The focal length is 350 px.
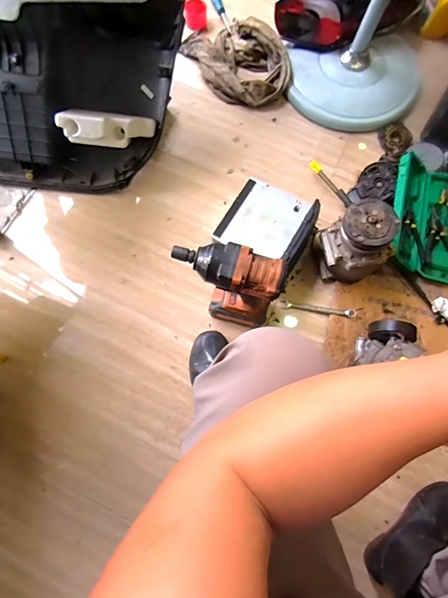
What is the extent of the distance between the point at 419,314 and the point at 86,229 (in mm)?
845

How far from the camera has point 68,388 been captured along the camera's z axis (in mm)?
770

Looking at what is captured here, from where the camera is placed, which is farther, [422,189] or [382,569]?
[422,189]

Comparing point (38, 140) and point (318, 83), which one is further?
point (318, 83)

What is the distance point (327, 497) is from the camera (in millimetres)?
219

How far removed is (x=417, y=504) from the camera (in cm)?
70.3

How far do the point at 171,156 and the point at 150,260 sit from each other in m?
0.30

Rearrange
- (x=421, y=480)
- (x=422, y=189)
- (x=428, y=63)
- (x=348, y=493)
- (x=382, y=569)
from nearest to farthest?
(x=348, y=493), (x=382, y=569), (x=421, y=480), (x=422, y=189), (x=428, y=63)

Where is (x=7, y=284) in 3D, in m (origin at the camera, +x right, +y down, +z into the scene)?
(-0.518, -0.034, 0.838)

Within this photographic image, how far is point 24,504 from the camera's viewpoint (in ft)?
2.29

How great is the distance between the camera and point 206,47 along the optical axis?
1.02 metres

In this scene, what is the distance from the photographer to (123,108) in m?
0.87

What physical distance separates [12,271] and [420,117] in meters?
1.16

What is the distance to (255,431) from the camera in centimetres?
23.7

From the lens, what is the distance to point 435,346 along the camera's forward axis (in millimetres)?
823

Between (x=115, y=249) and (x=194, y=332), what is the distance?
29.0 cm

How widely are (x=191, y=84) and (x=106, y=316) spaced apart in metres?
0.74

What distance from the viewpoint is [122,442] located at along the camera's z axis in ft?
2.44

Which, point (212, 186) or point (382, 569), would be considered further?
point (212, 186)

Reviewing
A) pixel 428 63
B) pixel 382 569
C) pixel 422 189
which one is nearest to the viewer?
pixel 382 569

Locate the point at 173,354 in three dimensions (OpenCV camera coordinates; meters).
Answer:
(-0.116, 0.127, 0.802)

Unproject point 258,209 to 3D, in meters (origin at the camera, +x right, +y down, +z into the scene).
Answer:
(0.077, -0.201, 0.789)

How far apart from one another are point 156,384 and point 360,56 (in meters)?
1.01
